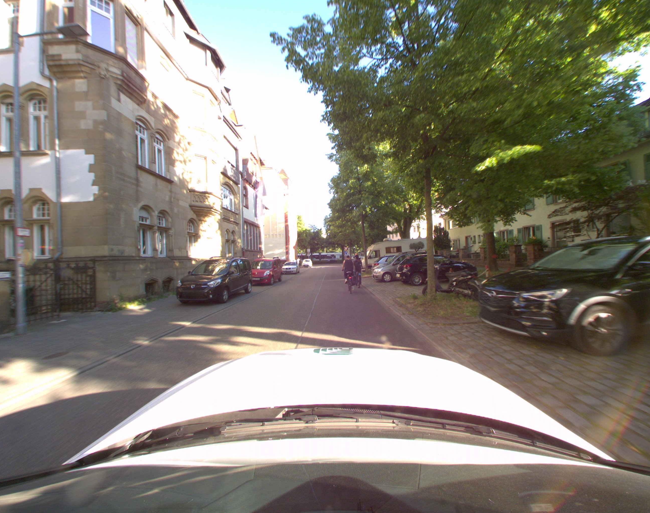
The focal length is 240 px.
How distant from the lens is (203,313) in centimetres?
775

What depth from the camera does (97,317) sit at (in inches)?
303

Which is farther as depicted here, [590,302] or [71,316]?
[71,316]

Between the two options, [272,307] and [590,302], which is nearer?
[590,302]

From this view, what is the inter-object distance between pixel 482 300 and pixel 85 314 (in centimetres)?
1130

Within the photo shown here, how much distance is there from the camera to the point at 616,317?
3.30 meters

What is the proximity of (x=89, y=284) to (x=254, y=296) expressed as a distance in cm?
554

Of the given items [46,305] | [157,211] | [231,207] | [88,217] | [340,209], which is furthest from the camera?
[231,207]

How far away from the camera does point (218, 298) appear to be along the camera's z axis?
9.19 metres

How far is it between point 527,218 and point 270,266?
21224 mm

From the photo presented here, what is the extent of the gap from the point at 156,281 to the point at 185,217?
379cm

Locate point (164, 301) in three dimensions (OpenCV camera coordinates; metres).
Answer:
(-6.44, 1.79, 9.93)

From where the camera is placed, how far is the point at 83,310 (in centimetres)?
831

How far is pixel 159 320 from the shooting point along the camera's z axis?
690 cm

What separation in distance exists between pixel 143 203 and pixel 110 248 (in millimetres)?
2399

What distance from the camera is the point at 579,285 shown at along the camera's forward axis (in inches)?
133

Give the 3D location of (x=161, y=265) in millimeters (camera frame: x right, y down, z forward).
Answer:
(-7096, 375, 10795)

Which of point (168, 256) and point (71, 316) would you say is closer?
point (71, 316)

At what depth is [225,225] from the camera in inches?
715

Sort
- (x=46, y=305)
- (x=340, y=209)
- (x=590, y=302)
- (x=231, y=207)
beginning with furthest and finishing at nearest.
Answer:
(x=231, y=207) > (x=340, y=209) > (x=46, y=305) > (x=590, y=302)

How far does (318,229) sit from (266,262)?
164 feet

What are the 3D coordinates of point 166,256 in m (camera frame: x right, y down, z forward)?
(-7.45, 0.01, 11.61)

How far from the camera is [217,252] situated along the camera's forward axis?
1631 centimetres
